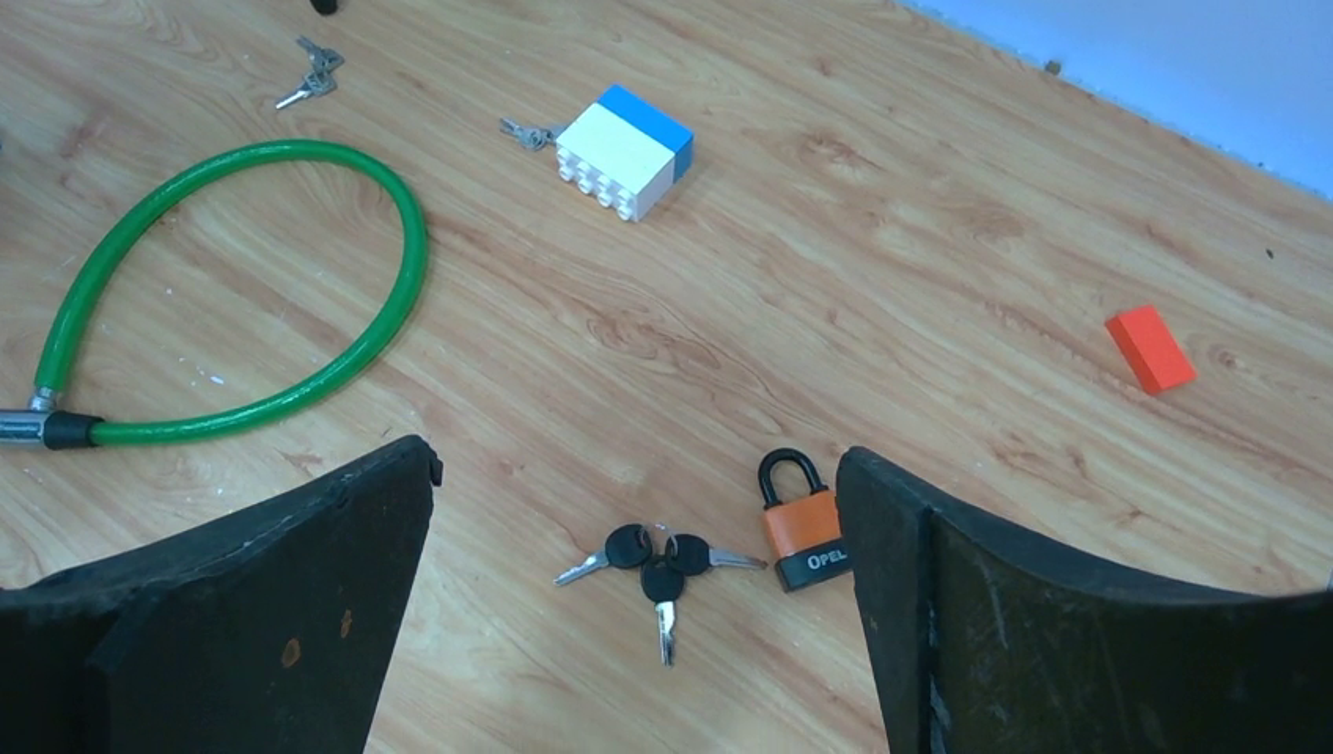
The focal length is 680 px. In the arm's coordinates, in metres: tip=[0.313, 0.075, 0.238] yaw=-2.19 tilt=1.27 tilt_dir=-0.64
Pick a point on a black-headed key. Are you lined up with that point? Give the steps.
Black-headed key: pixel (692, 556)
Where the gripper would land, going straight down: (626, 567)
Error right in the picture ~ 0.033 m
Error up in the picture ~ 0.005 m
Picture right, in the arm's axes = (cos(yaw), sin(yaw)) = (cos(-2.19), sin(-2.19)) = (-0.580, -0.814)
Picture up, in the arm's axes = (-sin(yaw), cos(yaw)) = (0.814, -0.580)
Move = error right * picture right + error up * picture up = 0.033 * (-0.580, -0.814) + 0.005 * (0.814, -0.580) = (-0.015, -0.030) m
Target = tip + move = (0.313, 0.075) + (-0.015, -0.030) = (0.298, 0.045) m
Distance to move = sqrt((-0.015)**2 + (-0.030)**2) = 0.034 m
Lined up (within 0.02 m)? 0.034 >= 0.02, so no
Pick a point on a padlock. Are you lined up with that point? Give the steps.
Padlock: pixel (802, 527)
Where the gripper would land, going straight down: (626, 567)
Error right in the picture ~ 0.089 m
Error up in the picture ~ 0.018 m
Picture right, in the arm's axes = (cos(yaw), sin(yaw)) = (cos(-2.19), sin(-2.19)) = (-0.580, -0.814)
Picture up, in the arm's axes = (-sin(yaw), cos(yaw)) = (0.814, -0.580)
Move = error right * picture right + error up * picture up = 0.089 * (-0.580, -0.814) + 0.018 * (0.814, -0.580) = (-0.037, -0.083) m
Target = tip + move = (0.313, 0.075) + (-0.037, -0.083) = (0.276, -0.008) m
Distance to move = sqrt((-0.037)**2 + (-0.083)**2) = 0.091 m
Lined up (within 0.02 m)? 0.091 >= 0.02, so no
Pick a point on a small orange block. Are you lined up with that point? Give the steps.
Small orange block: pixel (1164, 369)
Where the gripper would land, going straight down: (626, 567)
Error right in the picture ~ 0.312 m
Error up in the picture ~ 0.110 m
Picture right, in the arm's axes = (cos(yaw), sin(yaw)) = (cos(-2.19), sin(-2.19)) = (-0.580, -0.814)
Picture up, in the arm's axes = (-sin(yaw), cos(yaw)) = (0.814, -0.580)
Move = error right * picture right + error up * picture up = 0.312 * (-0.580, -0.814) + 0.110 * (0.814, -0.580) = (-0.091, -0.318) m
Target = tip + move = (0.313, 0.075) + (-0.091, -0.318) = (0.222, -0.243) m
Distance to move = sqrt((-0.091)**2 + (-0.318)**2) = 0.331 m
Lined up (within 0.02 m)? 0.331 >= 0.02, so no
